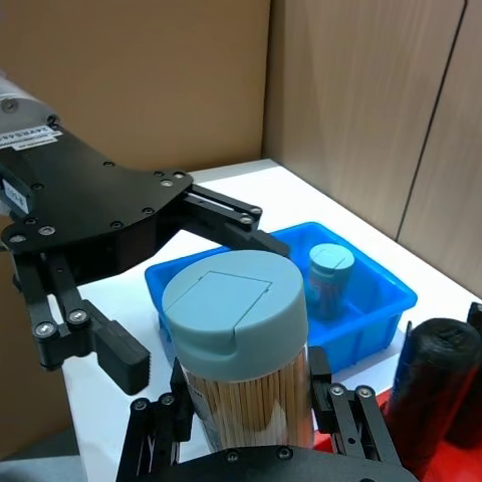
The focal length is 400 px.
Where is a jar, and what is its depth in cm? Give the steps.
Position in the image: (235, 305)
Endpoints: (176, 354), (305, 347)
Span in pixels = √((305 - 176)² + (354 - 347)²) = 129 px
Actual span ≈ 4.0 cm
Depth = focal length · actual span / span in pixels = 400 · 4.0 / 129 = 12.4 cm
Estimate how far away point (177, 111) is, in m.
0.753
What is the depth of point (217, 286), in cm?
12.7
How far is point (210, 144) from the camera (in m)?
0.822
